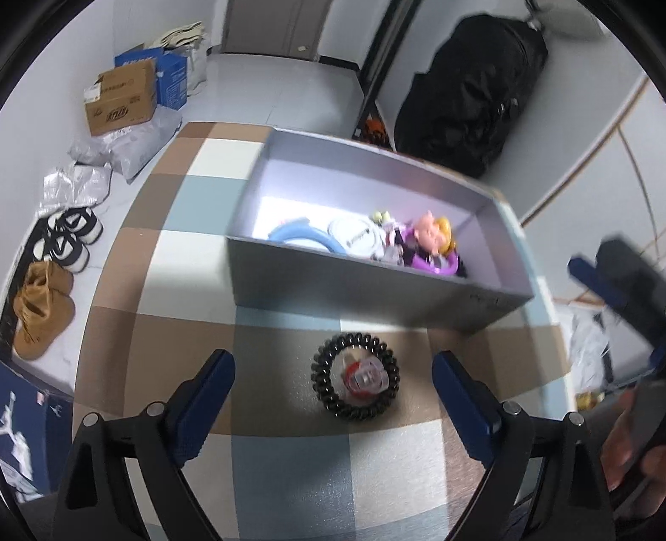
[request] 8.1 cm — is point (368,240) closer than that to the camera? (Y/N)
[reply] N
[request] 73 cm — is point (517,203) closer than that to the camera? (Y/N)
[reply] Y
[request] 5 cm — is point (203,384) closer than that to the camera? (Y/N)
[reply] N
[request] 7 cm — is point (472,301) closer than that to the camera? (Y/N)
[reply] N
